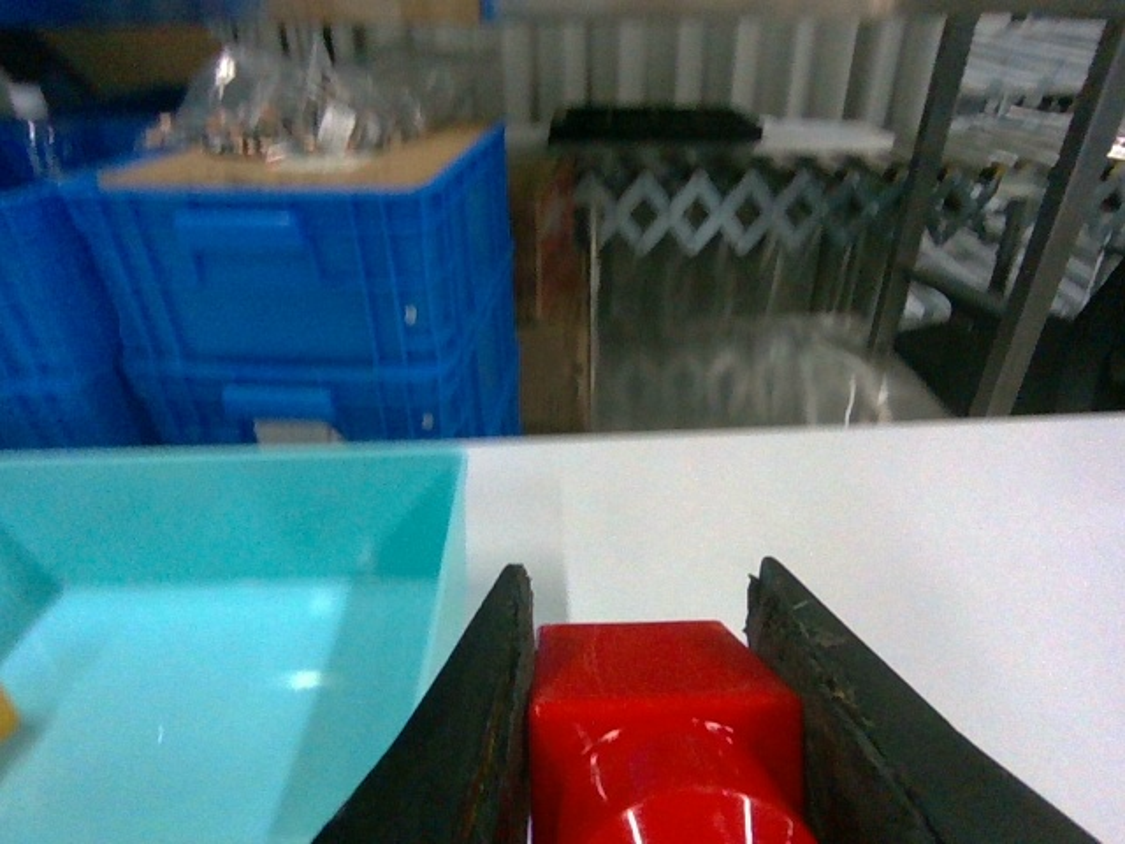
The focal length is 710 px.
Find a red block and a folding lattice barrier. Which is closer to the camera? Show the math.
Red block: at (660, 728), depth ≈ 7.7 cm
Folding lattice barrier: at (739, 231), depth ≈ 149.6 cm
Compare the depths: 7.7 < 149.6
Closer to the camera: red block
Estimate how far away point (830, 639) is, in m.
0.08
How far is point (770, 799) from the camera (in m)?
0.07
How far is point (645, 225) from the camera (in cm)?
149.6
